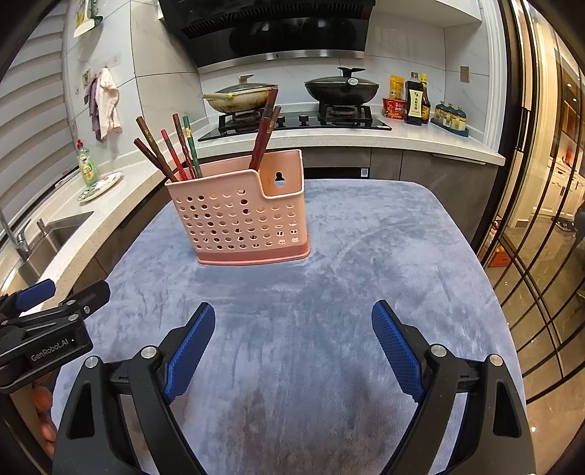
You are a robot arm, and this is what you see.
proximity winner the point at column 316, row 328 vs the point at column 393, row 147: The point at column 316, row 328
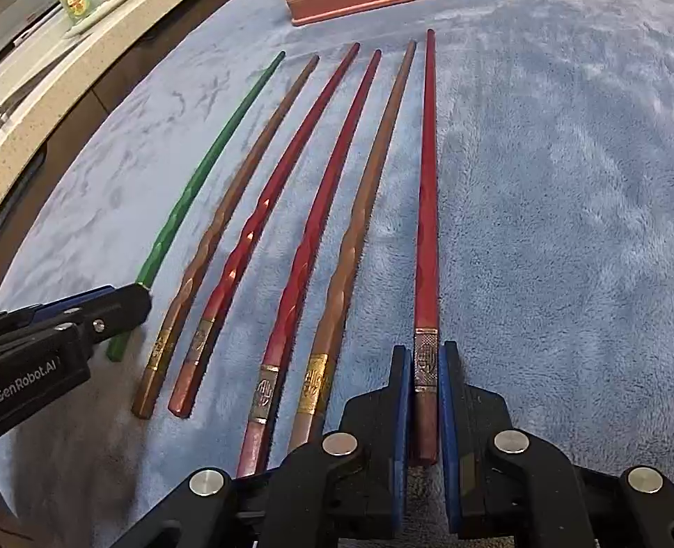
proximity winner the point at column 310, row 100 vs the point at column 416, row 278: The point at column 416, row 278
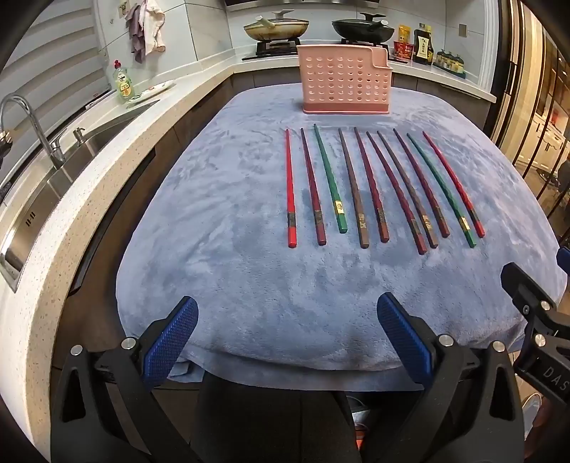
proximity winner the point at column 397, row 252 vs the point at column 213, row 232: The point at column 397, row 252
